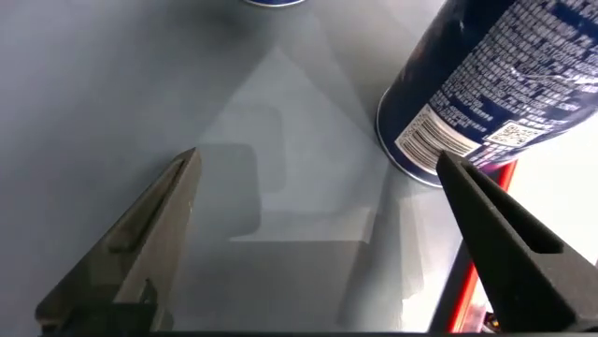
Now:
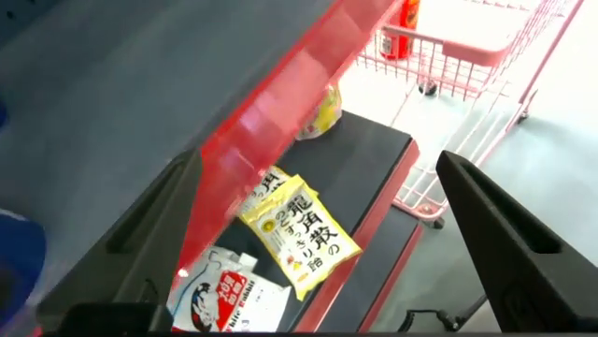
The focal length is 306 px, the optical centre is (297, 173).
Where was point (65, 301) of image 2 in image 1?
on the gripper
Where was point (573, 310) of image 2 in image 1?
on the gripper
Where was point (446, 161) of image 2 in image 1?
on the gripper
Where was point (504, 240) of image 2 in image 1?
on the gripper
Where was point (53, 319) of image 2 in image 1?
on the gripper
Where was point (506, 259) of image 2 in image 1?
on the gripper
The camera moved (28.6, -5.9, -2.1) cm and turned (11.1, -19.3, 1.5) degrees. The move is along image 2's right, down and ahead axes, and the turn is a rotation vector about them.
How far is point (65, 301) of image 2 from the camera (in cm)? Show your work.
In image 1: it moves with the camera, so can't triangulate
Estimated depth ≈ 6.3 cm
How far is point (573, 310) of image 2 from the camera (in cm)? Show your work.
In image 1: it moves with the camera, so can't triangulate
Estimated depth ≈ 6.4 cm
